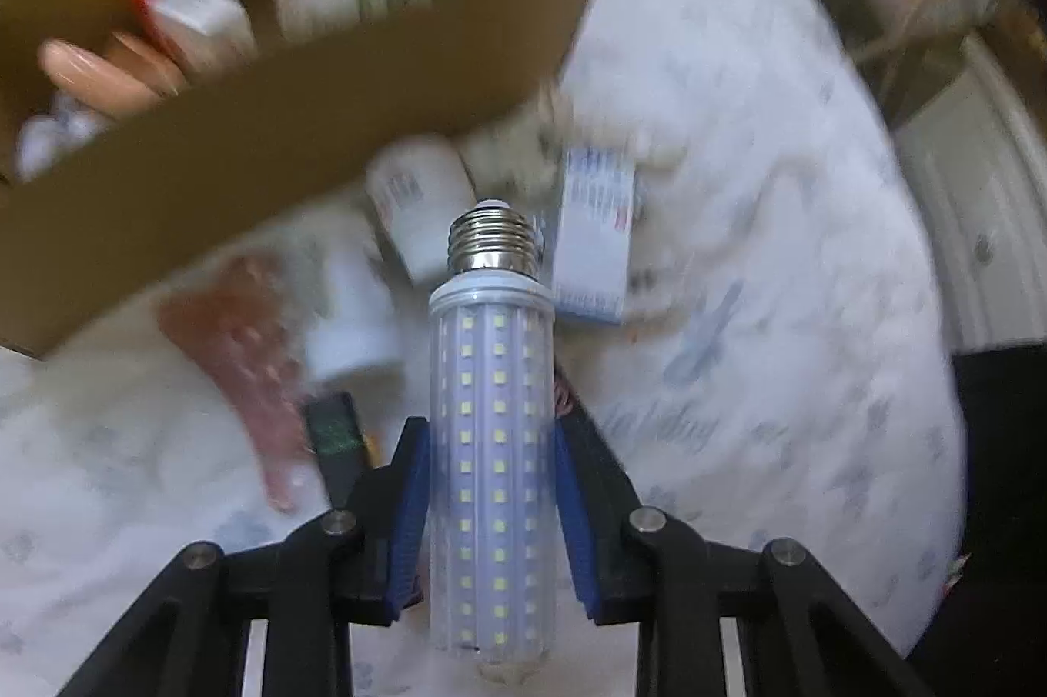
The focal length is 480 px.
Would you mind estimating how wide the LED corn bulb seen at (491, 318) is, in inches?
1.1 in
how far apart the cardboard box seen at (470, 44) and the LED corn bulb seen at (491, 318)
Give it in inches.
3.7 in
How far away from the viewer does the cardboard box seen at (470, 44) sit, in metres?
0.142 m
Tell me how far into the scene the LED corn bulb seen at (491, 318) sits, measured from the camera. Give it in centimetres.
11.4 cm
